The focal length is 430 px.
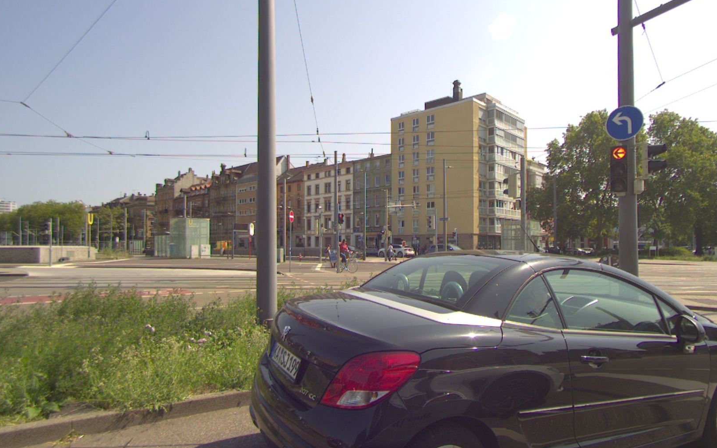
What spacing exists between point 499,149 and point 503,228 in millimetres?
24493

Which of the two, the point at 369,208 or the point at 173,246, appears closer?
the point at 173,246

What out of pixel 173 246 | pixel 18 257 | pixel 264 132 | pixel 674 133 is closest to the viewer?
pixel 264 132

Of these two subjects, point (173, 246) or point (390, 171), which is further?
point (390, 171)

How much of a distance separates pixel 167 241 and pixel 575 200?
57882 mm

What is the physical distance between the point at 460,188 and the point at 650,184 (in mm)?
24551

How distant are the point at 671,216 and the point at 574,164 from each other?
1380 cm

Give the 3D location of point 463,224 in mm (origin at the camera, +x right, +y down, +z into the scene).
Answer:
(15813, 164, 65885)

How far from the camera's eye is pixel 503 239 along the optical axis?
163 feet

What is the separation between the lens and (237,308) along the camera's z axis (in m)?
7.42

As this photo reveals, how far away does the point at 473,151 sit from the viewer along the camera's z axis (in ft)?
217

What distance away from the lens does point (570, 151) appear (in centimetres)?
6251

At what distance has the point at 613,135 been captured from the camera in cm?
803

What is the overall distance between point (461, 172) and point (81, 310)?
64.0 meters

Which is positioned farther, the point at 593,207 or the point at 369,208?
the point at 369,208

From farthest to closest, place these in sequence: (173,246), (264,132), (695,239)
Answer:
1. (695,239)
2. (173,246)
3. (264,132)

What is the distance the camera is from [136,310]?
20.5ft

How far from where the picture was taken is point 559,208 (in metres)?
62.9

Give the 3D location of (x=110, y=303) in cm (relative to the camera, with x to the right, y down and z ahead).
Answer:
(-326, 101, 566)

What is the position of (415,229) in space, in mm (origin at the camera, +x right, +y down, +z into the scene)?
(9440, 860, 71908)

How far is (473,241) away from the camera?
65.7 metres

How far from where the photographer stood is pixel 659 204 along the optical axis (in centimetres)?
5990

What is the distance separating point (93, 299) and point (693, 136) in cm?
7649
